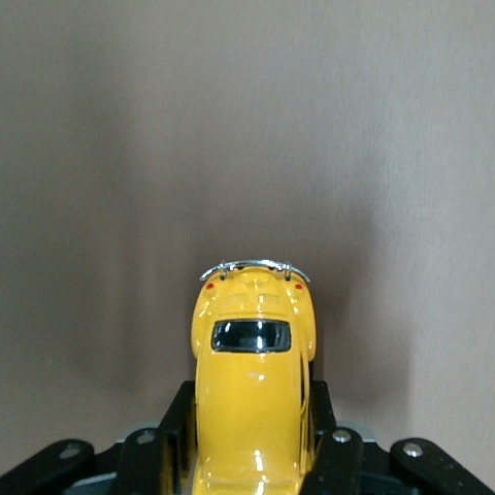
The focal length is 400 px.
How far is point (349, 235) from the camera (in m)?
0.156
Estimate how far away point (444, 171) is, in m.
0.152
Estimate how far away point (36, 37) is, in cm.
16.4
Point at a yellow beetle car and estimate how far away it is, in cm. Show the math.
Pixel: (253, 332)
Edges: (196, 377), (308, 377)
Span in pixels = 308 - 196 = 112 px
Real span ≈ 3.7 cm
Depth = focal length * real span / span in pixels = 400 * 3.7 / 112 = 13.2 cm
